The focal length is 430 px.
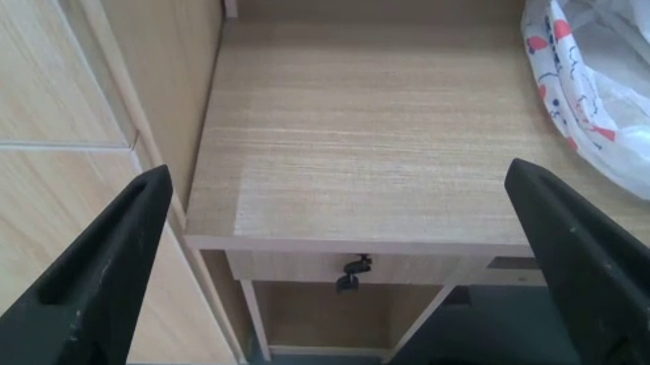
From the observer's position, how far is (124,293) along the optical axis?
9.3 centimetres

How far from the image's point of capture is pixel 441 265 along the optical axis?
486mm

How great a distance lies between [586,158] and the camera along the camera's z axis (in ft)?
1.46

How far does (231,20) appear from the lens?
568mm

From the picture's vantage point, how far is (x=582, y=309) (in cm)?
9.9

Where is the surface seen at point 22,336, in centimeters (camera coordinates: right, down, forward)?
(-5.1, 2.6, 7.0)

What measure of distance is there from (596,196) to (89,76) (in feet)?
1.51

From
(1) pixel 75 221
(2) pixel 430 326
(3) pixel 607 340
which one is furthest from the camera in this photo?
(2) pixel 430 326

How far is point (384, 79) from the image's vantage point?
20.63 inches

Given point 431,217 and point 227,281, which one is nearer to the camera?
point 431,217

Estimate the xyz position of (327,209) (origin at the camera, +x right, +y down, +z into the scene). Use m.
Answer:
(0.001, 0.027, 0.415)

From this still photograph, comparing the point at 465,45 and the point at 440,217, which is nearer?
the point at 440,217

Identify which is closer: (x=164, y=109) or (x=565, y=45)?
(x=164, y=109)

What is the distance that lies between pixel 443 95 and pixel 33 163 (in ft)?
1.37

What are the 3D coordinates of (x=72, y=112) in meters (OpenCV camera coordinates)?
(-0.161, -0.045, 0.269)

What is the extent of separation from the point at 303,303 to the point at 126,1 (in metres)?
0.80

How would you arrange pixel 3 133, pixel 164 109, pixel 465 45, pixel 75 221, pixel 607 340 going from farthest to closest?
pixel 465 45 → pixel 75 221 → pixel 164 109 → pixel 3 133 → pixel 607 340

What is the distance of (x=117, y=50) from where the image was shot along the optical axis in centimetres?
25.5

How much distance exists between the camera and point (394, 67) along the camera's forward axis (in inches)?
21.18

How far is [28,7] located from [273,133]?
0.27 m

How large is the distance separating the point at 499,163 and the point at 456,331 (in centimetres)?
74.4

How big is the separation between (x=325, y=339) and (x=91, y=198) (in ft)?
2.23

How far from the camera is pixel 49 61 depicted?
0.24 metres
